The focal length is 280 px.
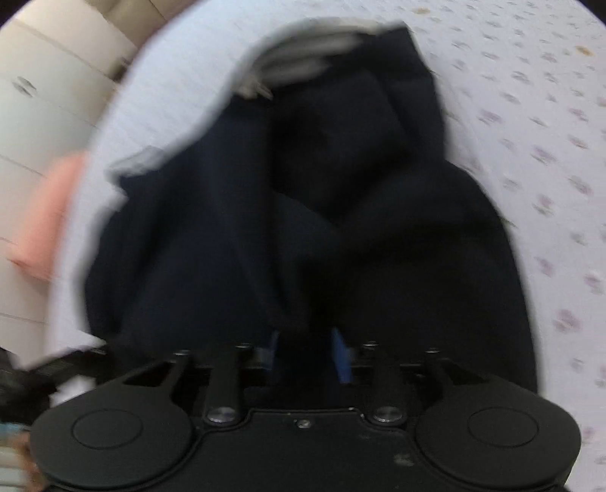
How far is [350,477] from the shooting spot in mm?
39

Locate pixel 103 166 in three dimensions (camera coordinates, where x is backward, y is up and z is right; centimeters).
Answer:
(-56.3, 25.7, -54.2)

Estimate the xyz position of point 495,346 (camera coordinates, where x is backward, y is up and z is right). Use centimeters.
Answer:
(-11.8, -4.3, 9.8)

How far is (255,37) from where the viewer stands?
1.215 feet

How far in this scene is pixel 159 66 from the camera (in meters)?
0.616

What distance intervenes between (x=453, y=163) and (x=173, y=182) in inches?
9.27

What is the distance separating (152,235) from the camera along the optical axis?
0.221m

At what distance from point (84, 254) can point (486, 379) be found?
26.63 inches

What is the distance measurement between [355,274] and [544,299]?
124 millimetres

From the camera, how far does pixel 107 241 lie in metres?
0.226

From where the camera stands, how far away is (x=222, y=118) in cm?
19.0

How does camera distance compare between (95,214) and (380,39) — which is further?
(95,214)

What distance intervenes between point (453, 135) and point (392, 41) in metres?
0.100

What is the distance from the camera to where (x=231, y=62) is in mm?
373

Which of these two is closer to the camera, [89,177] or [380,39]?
[380,39]

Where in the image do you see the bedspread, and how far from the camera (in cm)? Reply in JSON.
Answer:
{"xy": [530, 132], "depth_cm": 14.8}

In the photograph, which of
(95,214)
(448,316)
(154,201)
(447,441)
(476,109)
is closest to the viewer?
(447,441)

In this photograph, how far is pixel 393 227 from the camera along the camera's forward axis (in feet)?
0.518
